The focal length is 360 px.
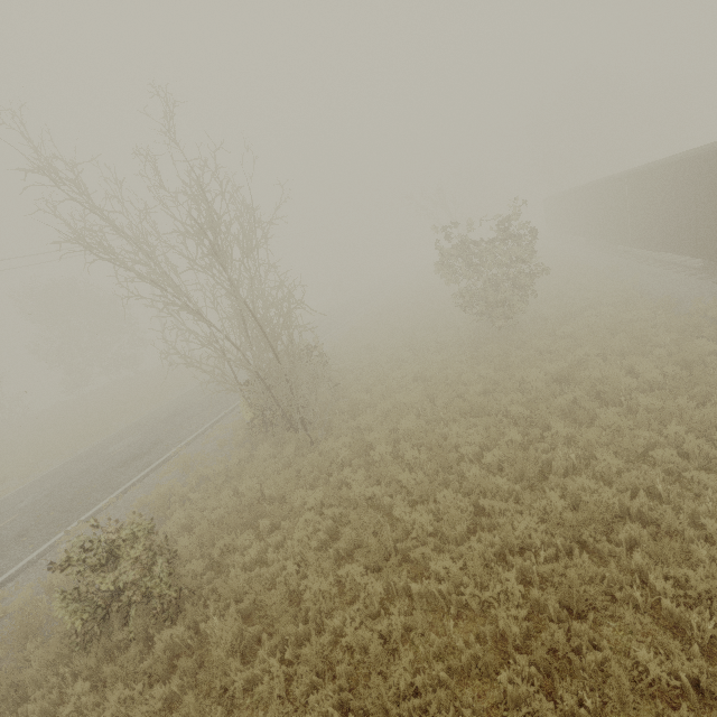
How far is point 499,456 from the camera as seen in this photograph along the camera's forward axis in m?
8.23

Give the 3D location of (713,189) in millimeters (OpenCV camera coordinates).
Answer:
(11923, -5669, 12055)

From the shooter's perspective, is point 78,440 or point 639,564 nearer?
point 639,564

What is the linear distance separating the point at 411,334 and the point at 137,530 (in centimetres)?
1633

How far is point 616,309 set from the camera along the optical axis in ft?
47.5

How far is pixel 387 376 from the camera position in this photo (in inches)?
593

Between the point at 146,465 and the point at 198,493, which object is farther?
the point at 146,465

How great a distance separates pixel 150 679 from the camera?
6016mm

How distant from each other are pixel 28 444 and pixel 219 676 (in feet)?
79.1

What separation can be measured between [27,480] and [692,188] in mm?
30063

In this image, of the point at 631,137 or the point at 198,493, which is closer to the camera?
the point at 198,493

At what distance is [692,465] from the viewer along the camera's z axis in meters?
6.48

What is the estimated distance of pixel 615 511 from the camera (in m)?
6.24

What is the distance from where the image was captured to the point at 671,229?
15.1 metres

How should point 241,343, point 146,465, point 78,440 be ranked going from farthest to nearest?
1. point 78,440
2. point 146,465
3. point 241,343

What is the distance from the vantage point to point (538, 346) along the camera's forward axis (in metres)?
14.0

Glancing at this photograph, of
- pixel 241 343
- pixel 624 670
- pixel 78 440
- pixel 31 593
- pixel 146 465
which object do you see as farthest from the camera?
pixel 78 440

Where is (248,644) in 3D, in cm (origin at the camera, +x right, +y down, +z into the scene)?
(-185, 479, 600)

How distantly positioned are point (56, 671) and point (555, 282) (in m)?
27.0

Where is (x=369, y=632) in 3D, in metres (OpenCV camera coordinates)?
(0.16, 4.06, 5.31)

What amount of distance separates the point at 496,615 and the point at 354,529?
3.29 meters
